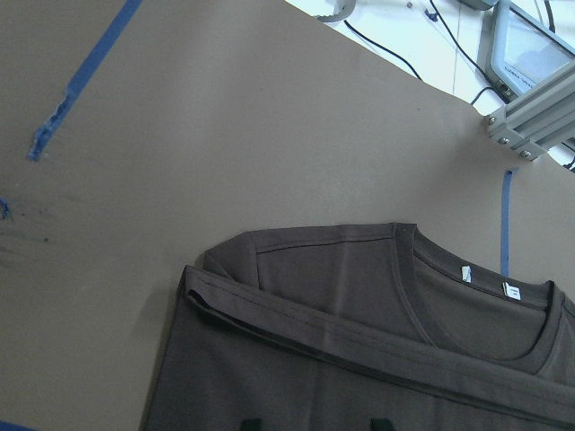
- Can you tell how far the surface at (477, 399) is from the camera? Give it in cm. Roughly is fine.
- 34 cm
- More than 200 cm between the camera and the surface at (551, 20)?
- no
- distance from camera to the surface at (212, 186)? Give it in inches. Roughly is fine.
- 12 in
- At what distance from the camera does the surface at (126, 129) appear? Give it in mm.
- 298 mm
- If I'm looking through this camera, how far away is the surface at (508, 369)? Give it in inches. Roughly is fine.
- 14 in
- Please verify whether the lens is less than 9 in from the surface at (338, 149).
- no
